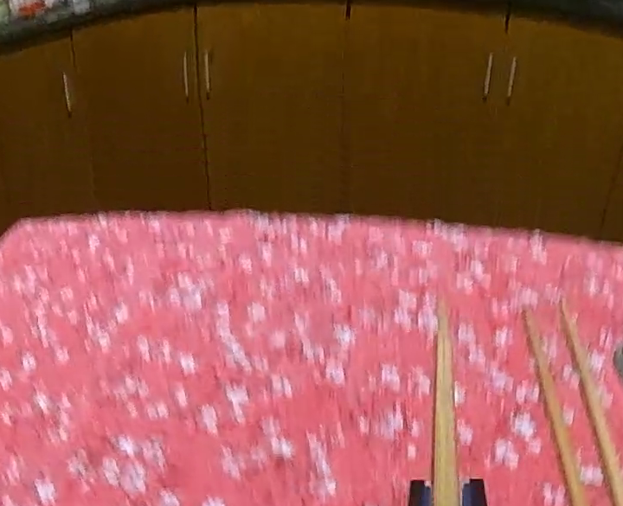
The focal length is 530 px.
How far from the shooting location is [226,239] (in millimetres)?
393

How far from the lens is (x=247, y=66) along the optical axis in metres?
1.320

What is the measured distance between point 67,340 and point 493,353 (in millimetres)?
261

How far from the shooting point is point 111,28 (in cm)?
129.0

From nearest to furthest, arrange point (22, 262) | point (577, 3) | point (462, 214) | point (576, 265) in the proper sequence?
point (576, 265), point (22, 262), point (577, 3), point (462, 214)

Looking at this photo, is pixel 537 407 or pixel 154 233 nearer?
pixel 537 407

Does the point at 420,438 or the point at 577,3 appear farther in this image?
the point at 577,3

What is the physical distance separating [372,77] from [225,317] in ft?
3.643

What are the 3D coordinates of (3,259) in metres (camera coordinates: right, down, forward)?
(-0.268, -0.010, 0.405)

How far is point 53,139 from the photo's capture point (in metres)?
1.472

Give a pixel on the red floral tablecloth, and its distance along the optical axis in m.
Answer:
[103,452], 0.237 m

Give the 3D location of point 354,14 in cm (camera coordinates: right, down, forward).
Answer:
(7.2, -59.2, 122.2)

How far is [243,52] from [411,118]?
470 millimetres

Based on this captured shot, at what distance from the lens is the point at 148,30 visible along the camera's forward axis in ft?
4.228

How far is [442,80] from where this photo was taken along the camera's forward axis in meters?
1.278

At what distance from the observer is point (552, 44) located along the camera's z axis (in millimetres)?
1175

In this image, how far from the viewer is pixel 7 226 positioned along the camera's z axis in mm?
1657

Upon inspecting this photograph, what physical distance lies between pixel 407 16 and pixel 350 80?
8.51 inches

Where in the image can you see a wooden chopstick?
(445, 461)
